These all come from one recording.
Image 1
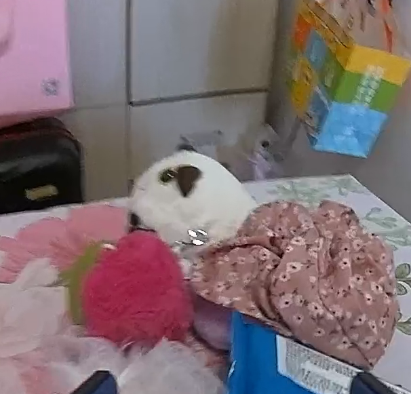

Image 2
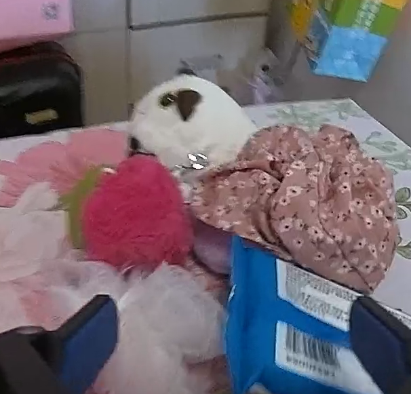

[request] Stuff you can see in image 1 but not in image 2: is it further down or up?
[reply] up
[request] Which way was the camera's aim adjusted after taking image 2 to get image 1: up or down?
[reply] up
